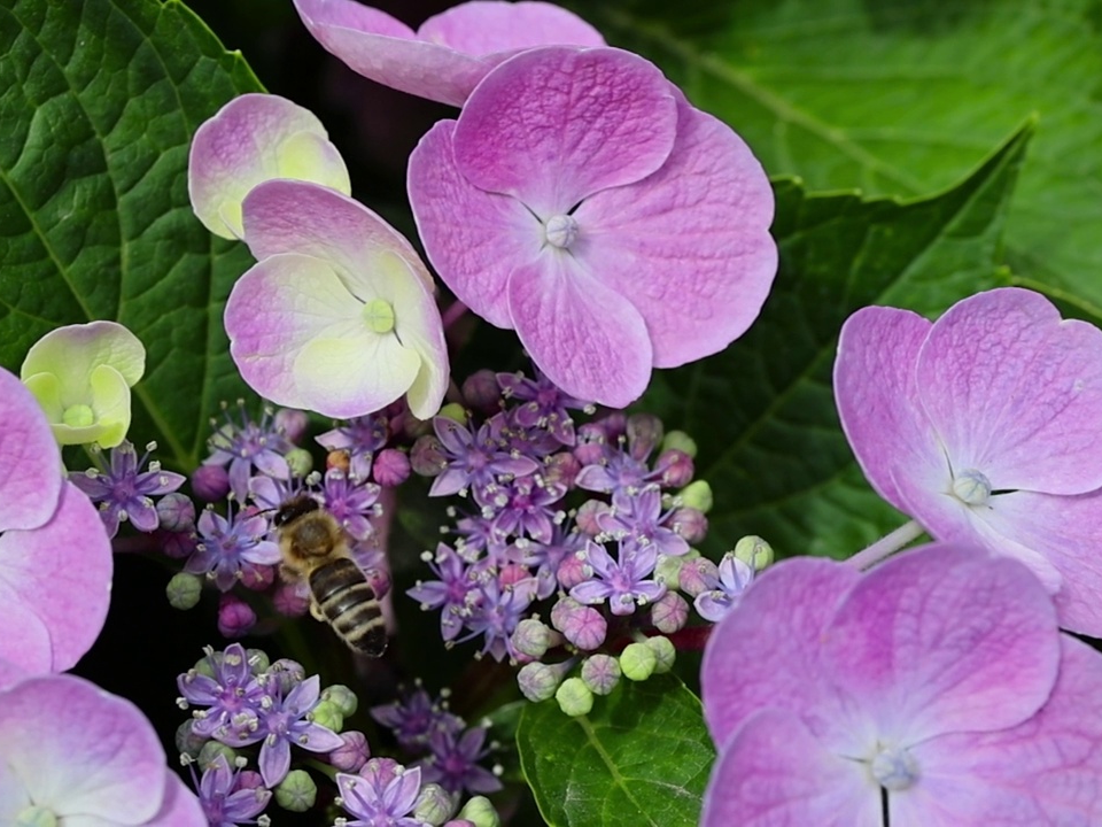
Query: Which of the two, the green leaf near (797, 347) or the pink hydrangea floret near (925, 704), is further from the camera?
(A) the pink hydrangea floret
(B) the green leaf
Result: (B) the green leaf
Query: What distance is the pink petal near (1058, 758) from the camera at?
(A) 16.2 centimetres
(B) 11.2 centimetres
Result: (A) 16.2 centimetres
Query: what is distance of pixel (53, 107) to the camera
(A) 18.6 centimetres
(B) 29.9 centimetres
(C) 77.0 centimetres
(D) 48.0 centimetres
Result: (A) 18.6 centimetres
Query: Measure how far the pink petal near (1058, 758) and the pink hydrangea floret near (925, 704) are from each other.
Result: 1.0 centimetres
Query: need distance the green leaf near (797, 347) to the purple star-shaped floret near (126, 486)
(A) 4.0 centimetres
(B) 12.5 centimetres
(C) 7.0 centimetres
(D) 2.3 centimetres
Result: (C) 7.0 centimetres
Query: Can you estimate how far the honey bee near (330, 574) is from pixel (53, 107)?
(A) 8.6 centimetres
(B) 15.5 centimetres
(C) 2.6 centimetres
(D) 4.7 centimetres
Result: (D) 4.7 centimetres
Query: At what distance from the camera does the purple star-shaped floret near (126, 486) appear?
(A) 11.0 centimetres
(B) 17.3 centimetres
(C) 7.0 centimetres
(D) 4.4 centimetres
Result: (B) 17.3 centimetres
